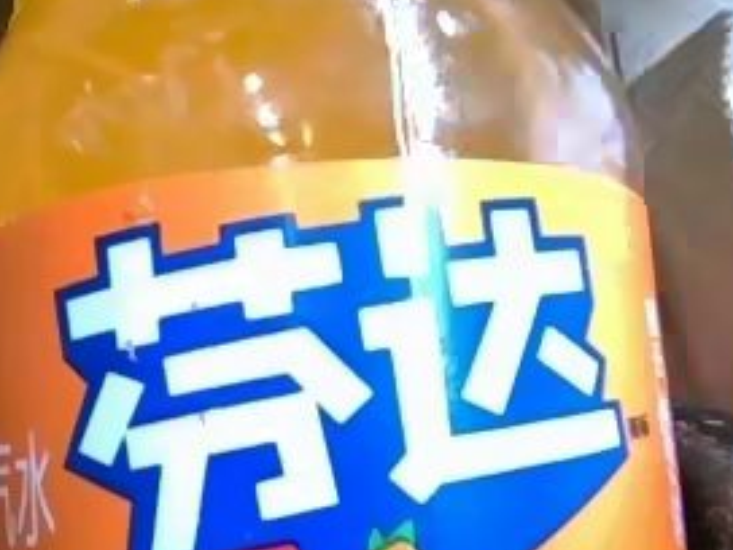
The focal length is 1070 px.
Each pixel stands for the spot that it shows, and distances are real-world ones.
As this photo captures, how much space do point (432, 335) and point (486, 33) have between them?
2.7cm

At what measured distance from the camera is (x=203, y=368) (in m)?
0.070

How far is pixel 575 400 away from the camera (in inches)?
3.05

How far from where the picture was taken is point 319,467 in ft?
0.227

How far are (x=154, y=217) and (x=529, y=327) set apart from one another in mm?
27

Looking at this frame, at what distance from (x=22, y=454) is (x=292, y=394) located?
0.020 meters

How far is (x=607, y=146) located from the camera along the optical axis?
90mm

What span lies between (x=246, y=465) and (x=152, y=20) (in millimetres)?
35

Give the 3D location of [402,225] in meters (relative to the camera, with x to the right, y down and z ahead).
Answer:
(0.002, -0.003, 0.074)

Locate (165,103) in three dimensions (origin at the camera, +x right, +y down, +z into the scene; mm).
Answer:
(-14, -12, 76)

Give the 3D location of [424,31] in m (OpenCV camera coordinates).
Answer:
(0.004, -0.018, 0.082)

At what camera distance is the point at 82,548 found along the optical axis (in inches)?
2.75

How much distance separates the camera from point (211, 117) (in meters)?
0.075

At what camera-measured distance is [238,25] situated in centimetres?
7.9

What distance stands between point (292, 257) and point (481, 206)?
1.4 cm

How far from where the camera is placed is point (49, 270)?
0.241 ft

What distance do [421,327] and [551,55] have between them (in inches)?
1.18

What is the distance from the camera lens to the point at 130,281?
7.1 cm
